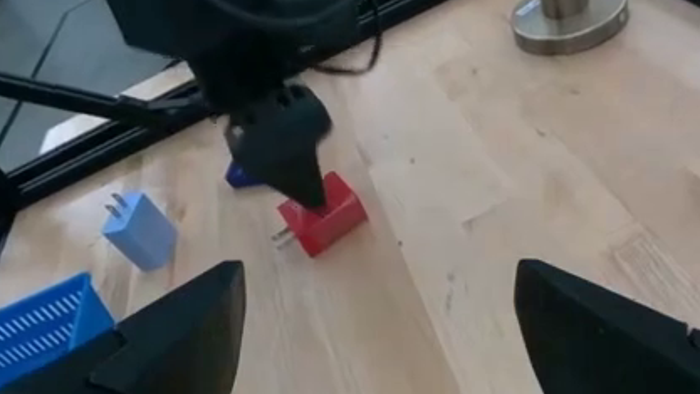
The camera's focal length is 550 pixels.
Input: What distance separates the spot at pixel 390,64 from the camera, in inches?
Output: Roughly 22.4 in
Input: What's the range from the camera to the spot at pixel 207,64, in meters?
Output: Roughly 0.307 m
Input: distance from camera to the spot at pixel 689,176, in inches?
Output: Roughly 13.7 in
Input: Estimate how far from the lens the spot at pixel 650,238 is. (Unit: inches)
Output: Roughly 13.0 in
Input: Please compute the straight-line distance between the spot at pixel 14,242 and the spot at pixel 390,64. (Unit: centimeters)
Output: Roughly 47.5 cm
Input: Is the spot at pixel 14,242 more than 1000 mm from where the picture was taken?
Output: No
